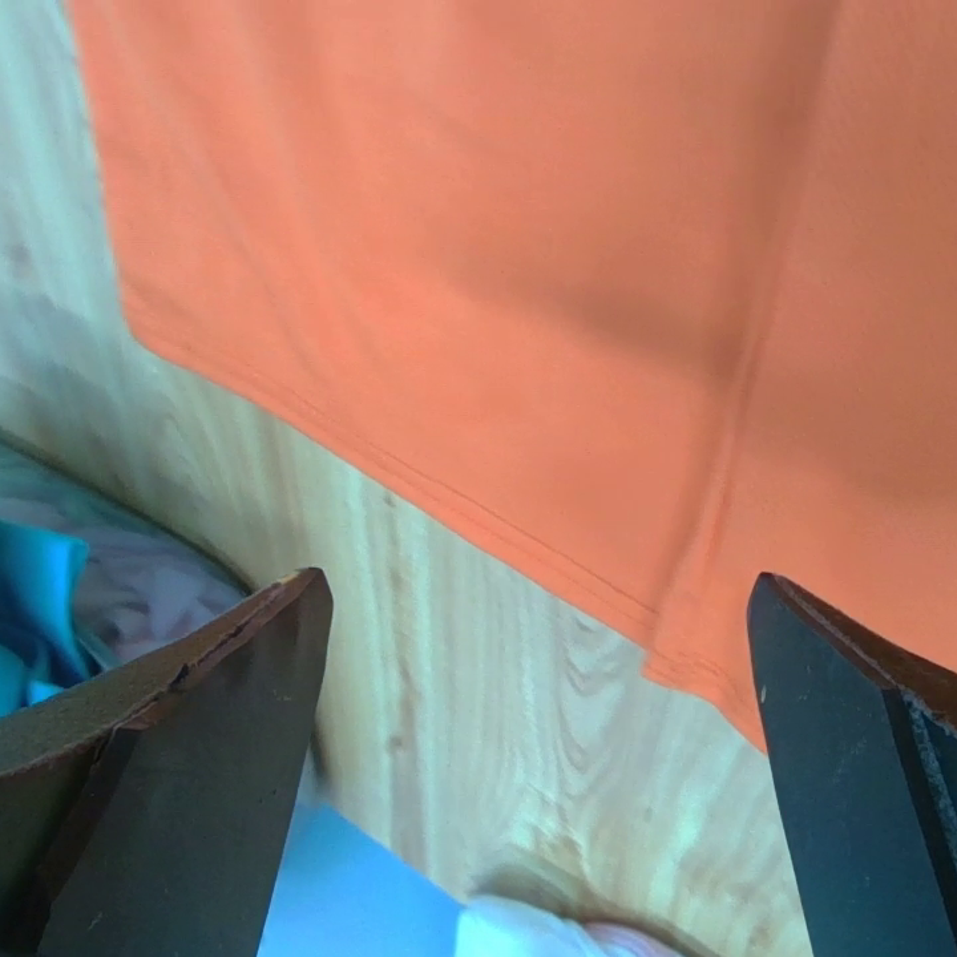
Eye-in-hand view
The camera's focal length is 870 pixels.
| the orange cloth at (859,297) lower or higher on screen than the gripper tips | higher |
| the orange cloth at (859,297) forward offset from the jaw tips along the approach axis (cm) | 5.7 |
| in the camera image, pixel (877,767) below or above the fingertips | below |
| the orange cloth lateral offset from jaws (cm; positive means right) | 6.2 |
